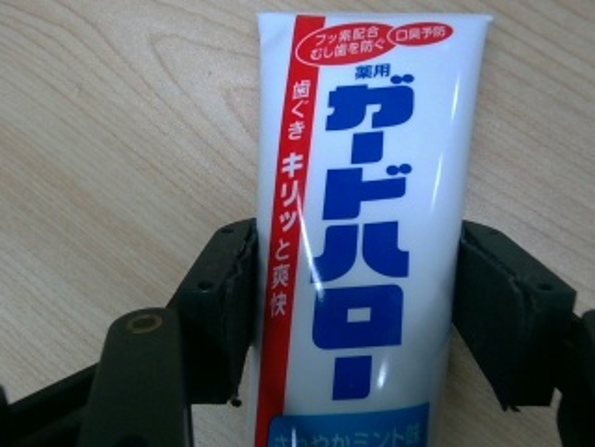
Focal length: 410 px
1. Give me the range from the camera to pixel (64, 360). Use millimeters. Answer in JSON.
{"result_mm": 119}
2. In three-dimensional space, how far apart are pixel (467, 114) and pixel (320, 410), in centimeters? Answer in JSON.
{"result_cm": 6.2}
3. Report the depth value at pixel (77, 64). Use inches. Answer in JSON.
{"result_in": 4.9}
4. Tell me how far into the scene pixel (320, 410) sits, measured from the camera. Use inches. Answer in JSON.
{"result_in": 2.7}
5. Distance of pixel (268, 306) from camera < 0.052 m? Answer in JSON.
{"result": false}
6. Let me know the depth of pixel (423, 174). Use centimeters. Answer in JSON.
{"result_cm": 8.0}
